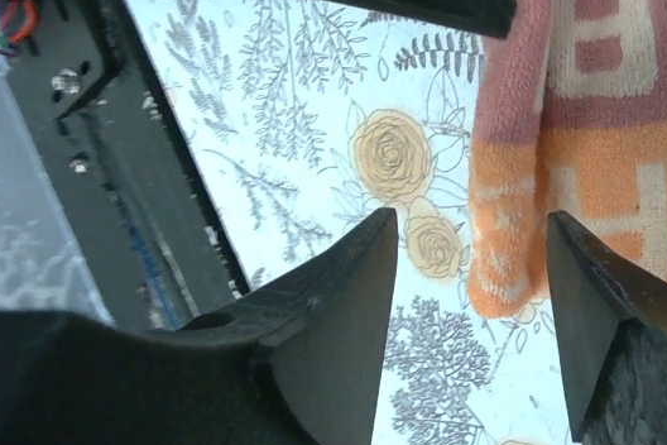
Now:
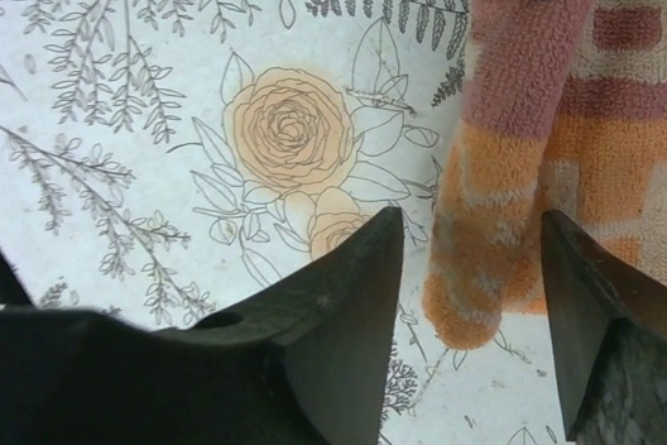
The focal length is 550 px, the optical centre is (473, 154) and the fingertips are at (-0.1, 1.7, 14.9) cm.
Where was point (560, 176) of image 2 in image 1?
[562, 179]
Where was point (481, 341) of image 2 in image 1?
[502, 312]
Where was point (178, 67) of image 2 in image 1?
[322, 114]
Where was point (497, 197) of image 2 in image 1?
[492, 192]
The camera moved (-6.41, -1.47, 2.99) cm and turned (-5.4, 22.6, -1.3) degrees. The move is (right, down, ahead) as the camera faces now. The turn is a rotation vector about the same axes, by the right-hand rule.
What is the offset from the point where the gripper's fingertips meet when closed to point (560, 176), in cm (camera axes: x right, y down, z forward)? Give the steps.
Same point in image 1: (562, 179)
Lens distortion: small
Without the rotation = (562, 179) rotated by (5.4, -22.6, 1.3) degrees = (342, 126)
Disparity in x = 342 − 560 = -218 px
Pixels from centre = 342 − 473 = -131 px
Depth = (focal length × move right − pixels from centre × move ahead) / disparity = (550 × (-6.41) − (-131) × 2.99) / (-218) = (-3525.5 − (-391.69)) / (-218) = -3133.81 / (-218) = 14.4 cm
Right of the camera = (x − centre x) × depth / focal length = (560 − 473) × 14.4 / 550 = 2.3 cm
Down from the camera = (y − centre y) × depth / focal length = (176 − 154) × 14.4 / 550 = 0.6 cm
Offset = (right, down, depth) − fingertips = (2.3, 0.6, 14.4) − (-0.1, 1.7, 14.9) = (2.4, -1.1, -0.5) cm
Would closing now pinch that exact spot? maybe
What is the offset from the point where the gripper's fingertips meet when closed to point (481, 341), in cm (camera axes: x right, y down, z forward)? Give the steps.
Same point in image 1: (502, 312)
Lens distortion: small
Without the rotation = (502, 312) rotated by (5.4, -22.6, 1.3) degrees = (276, 262)
Disparity in x = 276 − 481 = -205 px
Pixels from centre = 276 − 473 = -197 px
Depth = (focal length × move right − pixels from centre × move ahead) / disparity = (550 × (-6.41) − (-197) × 2.99) / (-205) = (-3525.5 − (-589.03)) / (-205) = -2936.47 / (-205) = 14.3 cm
Right of the camera = (x − centre x) × depth / focal length = (481 − 473) × 14.3 / 550 = 0.2 cm
Down from the camera = (y − centre y) × depth / focal length = (341 − 154) × 14.3 / 550 = 4.9 cm
Offset = (right, down, depth) − fingertips = (0.2, 4.9, 14.3) − (-0.1, 1.7, 14.9) = (0.3, 3.2, -0.6) cm
Would closing now pinch that exact spot? maybe
